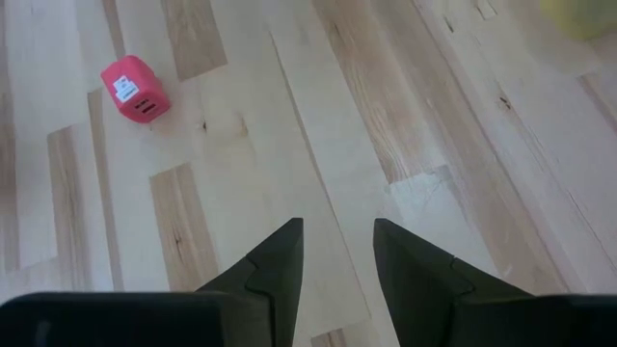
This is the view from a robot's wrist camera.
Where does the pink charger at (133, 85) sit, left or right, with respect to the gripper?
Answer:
left
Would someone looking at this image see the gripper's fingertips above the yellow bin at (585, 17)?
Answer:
no
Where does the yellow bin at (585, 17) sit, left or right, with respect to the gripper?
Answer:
right
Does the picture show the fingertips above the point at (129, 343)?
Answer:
yes
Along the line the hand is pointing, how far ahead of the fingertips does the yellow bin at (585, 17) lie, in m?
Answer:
0.161m
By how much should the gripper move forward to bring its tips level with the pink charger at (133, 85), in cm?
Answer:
15.4cm
